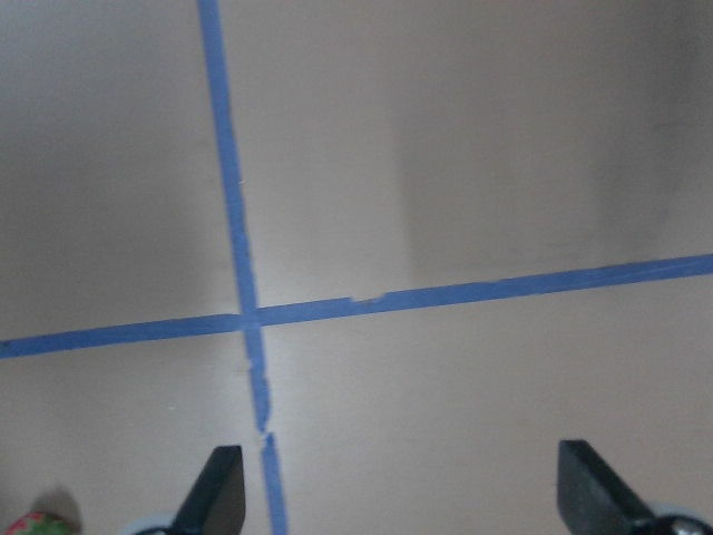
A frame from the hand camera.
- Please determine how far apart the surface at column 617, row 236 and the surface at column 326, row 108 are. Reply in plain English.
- About 6.1 inches.
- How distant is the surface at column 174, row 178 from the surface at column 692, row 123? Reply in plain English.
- Looks like 9.9 inches.
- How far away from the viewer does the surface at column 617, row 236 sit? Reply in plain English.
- Maybe 10.0 inches.
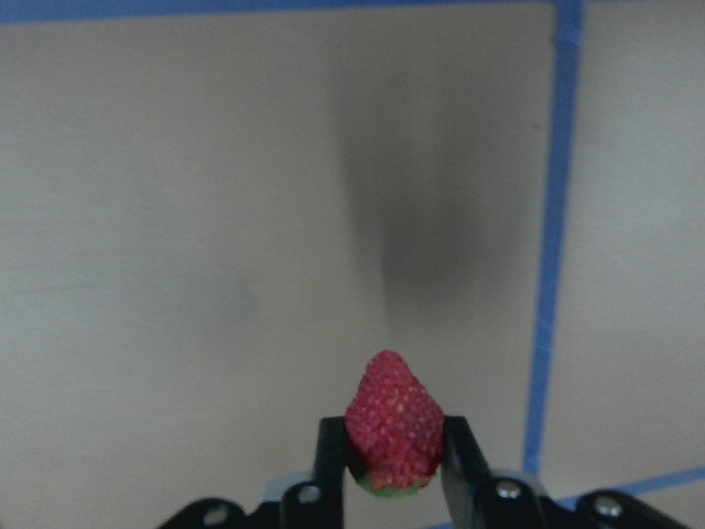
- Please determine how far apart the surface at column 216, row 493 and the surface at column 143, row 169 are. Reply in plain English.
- About 5.6 inches.
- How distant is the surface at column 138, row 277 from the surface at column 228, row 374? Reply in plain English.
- Looks like 2.0 inches.
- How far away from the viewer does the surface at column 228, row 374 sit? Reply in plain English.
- Maybe 7.9 inches.
